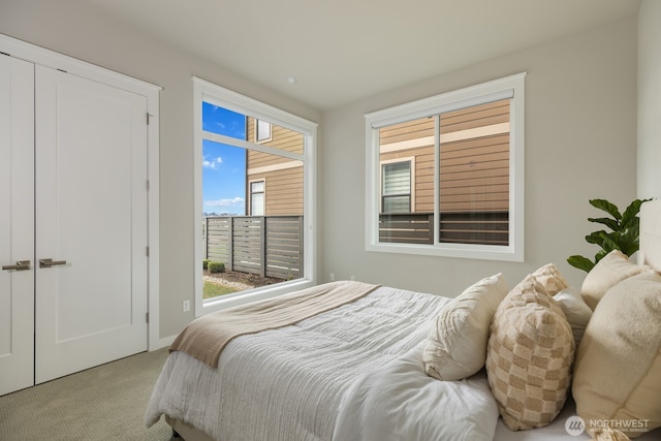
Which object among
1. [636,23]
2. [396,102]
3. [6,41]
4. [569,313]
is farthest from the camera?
[396,102]

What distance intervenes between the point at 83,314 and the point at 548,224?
4240 mm

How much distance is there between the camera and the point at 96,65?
2562 millimetres

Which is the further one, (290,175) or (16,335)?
(290,175)

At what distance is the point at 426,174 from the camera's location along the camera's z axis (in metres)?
3.98

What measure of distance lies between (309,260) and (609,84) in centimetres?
387

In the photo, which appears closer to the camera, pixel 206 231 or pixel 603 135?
pixel 603 135

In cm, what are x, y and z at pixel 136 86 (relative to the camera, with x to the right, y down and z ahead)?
(-174, -121, 280)

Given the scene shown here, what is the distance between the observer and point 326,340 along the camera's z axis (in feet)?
5.11

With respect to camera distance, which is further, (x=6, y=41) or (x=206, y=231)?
(x=206, y=231)

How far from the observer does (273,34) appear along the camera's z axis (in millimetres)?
2873

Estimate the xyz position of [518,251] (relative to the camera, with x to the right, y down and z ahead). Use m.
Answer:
(1.94, 0.32, 3.20)

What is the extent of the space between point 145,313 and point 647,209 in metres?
3.71

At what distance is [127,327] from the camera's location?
9.03ft

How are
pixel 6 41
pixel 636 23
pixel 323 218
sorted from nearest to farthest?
1. pixel 6 41
2. pixel 636 23
3. pixel 323 218

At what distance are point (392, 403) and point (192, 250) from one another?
274cm

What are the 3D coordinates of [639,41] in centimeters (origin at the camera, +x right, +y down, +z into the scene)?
(252, -146, 254)

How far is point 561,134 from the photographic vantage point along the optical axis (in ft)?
9.81

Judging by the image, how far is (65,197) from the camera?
2.43 m

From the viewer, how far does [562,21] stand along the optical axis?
271cm

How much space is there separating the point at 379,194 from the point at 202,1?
293 centimetres

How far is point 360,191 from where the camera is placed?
14.5ft

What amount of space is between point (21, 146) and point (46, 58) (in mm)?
693
